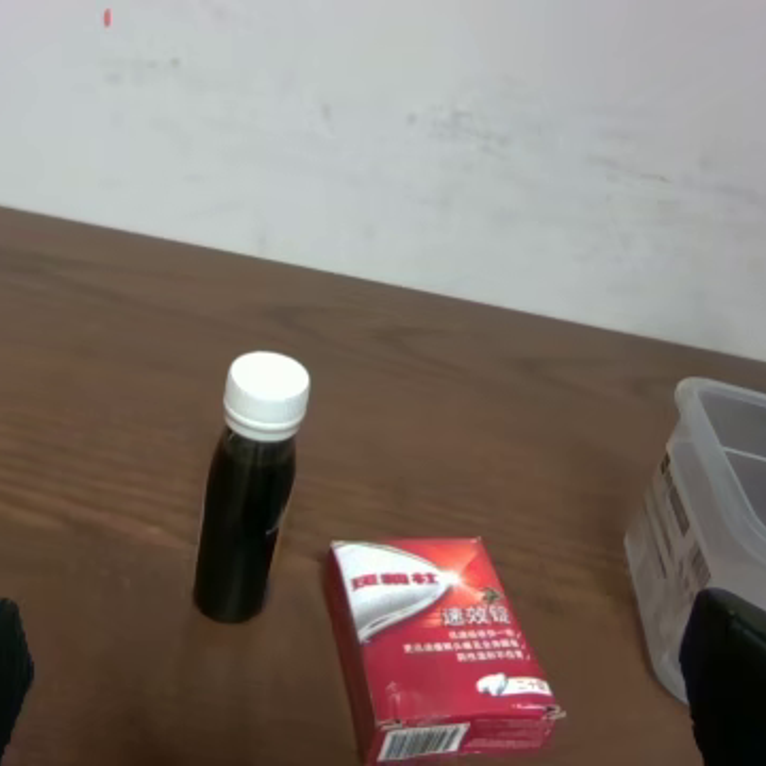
### Which way should the wrist camera pan, left or right, to push the bottle at (252, 477) out of the image soonest?
right

### Is the right half of the image free of the bottle at (252, 477)?
yes

